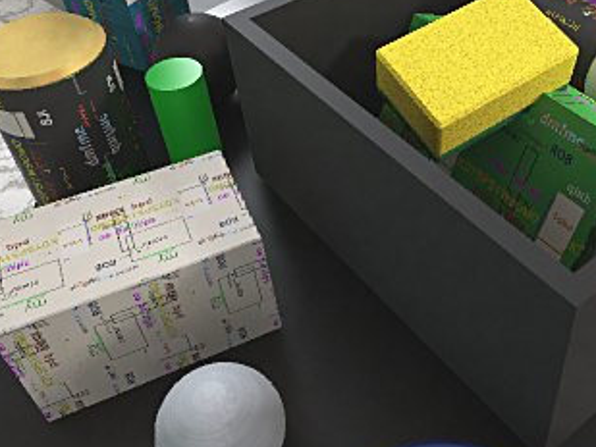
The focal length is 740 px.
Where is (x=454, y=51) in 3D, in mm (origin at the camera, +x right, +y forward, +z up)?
(79, 365, 88)

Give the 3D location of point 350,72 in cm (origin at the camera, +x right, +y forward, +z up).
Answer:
(3.4, 48.1, 10.0)

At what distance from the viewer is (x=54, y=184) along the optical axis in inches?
18.37

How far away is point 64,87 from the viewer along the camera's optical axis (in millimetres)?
421

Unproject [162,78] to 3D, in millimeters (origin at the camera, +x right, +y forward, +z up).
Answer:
(-81, 459, 89)

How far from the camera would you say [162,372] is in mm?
403

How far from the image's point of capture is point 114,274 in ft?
1.174

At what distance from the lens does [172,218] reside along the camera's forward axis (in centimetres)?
37.8

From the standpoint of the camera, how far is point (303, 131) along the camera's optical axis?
39.6cm

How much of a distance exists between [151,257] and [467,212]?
154mm

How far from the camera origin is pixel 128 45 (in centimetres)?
58.6

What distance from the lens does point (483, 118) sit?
0.361 m

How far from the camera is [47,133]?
438mm
